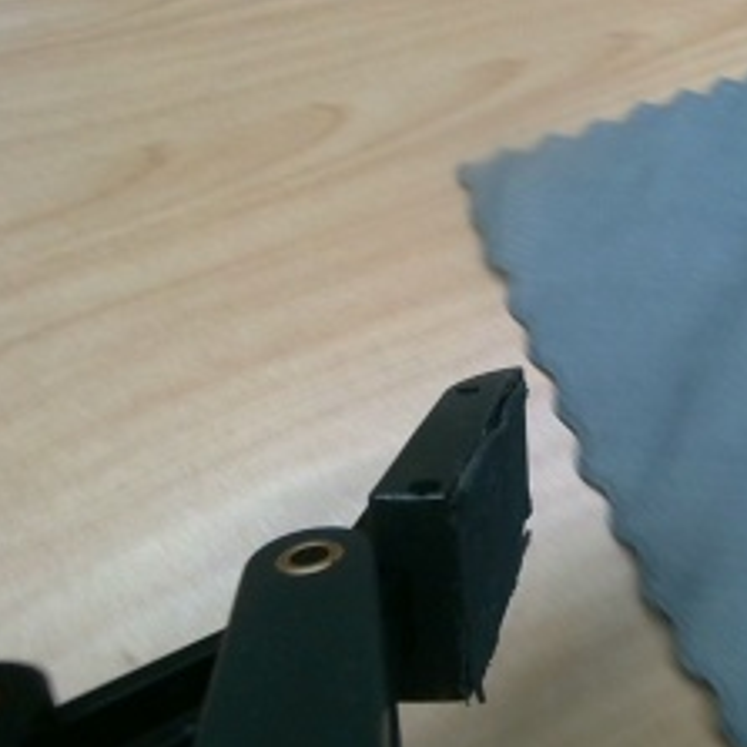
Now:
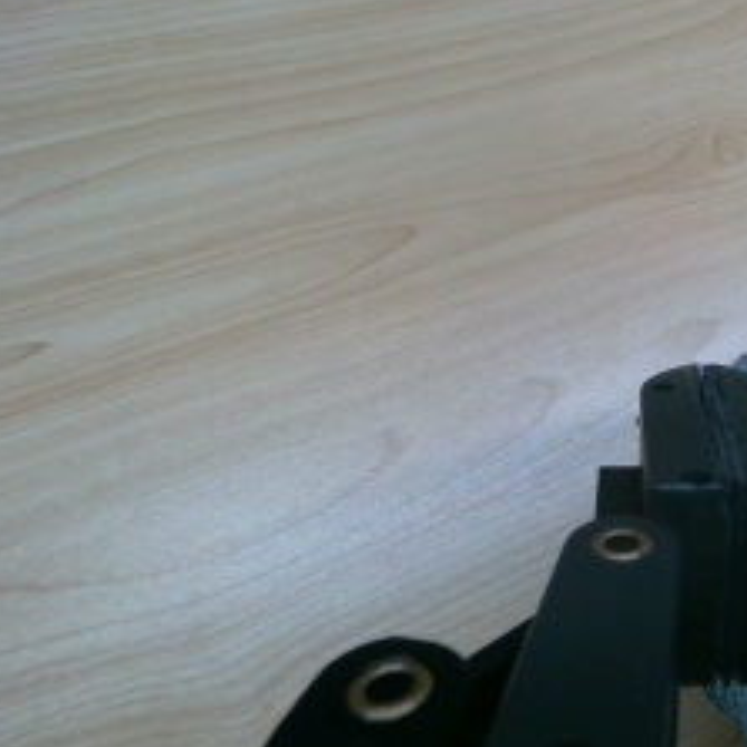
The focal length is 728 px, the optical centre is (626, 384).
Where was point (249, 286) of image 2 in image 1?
[8, 21]
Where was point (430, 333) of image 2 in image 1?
[208, 66]
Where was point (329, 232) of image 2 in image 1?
out of view
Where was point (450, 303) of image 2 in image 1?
[234, 42]
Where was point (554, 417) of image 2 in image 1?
[335, 137]
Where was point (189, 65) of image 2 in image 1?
out of view
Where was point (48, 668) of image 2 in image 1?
out of view
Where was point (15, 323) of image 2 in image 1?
out of view
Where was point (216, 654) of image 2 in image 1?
out of view
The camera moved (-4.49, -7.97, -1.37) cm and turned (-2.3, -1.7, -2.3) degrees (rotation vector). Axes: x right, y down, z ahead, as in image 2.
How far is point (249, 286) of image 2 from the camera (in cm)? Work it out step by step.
Same point in image 1: (8, 21)
Lens distortion: small
Without the rotation = (8, 21) rotated by (2.3, 1.7, 2.3) degrees = (47, -31)
Disparity in y = -31 - 286 = -317 px
Pixels from centre = -31 - 384 = -415 px
Depth = (focal length × move down - pixels from centre × move ahead) / disparity = (728 × (-7.97) - (-415) × (-1.37)) / (-317) = (-5802.16 - 568.55) / (-317) = -6370.71 / (-317) = 20.1 cm
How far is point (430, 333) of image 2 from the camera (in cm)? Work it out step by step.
Same point in image 1: (208, 66)
Lens distortion: small
Without the rotation = (208, 66) rotated by (2.3, 1.7, 2.3) degrees = (242, 20)
Disparity in y = 20 - 333 = -313 px
Pixels from centre = 20 - 384 = -364 px
Depth = (focal length × move down - pixels from centre × move ahead) / disparity = (728 × (-7.97) - (-364) × (-1.37)) / (-313) = (-5802.16 - 498.68) / (-313) = -6300.84 / (-313) = 20.1 cm
